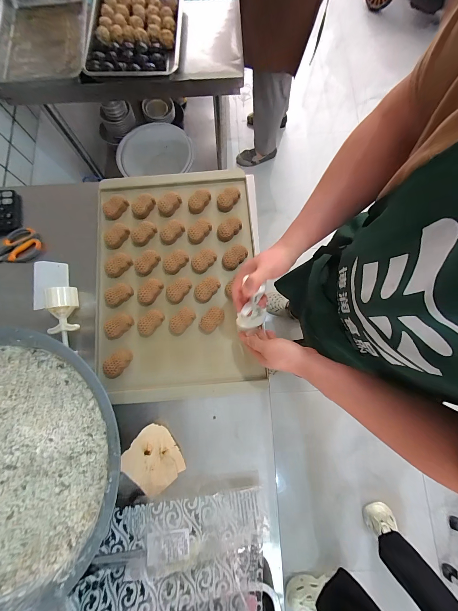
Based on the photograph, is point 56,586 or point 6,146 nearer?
point 56,586

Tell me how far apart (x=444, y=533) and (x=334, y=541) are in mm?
614

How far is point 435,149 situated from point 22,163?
1.191m

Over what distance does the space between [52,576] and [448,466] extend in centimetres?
64.7

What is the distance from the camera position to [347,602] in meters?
1.110

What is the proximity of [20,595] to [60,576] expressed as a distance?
0.093m

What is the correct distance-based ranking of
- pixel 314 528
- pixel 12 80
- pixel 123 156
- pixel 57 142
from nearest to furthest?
pixel 12 80
pixel 57 142
pixel 123 156
pixel 314 528

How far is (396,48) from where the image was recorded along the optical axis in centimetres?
162.2

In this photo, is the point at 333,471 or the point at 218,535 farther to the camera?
the point at 333,471

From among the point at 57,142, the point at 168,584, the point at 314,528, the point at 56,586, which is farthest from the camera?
the point at 314,528

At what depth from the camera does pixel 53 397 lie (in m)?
0.509

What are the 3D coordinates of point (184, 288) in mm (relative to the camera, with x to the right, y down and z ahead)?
(-108, -41, 605)

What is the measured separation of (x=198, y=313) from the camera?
2.065ft

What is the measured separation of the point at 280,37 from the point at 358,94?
1.262 m

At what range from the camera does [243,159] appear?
157.3cm

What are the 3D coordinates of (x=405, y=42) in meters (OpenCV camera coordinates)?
(1.120, -1.669, 1.592)

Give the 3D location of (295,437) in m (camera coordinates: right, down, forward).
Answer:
(0.436, 0.864, 1.638)

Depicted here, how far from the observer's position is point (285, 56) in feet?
3.328

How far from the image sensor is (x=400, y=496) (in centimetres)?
149.7

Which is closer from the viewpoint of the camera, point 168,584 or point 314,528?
point 168,584

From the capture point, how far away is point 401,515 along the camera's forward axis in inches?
57.32

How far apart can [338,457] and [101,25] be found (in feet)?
7.410

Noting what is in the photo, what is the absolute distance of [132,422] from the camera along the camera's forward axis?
55.0 centimetres
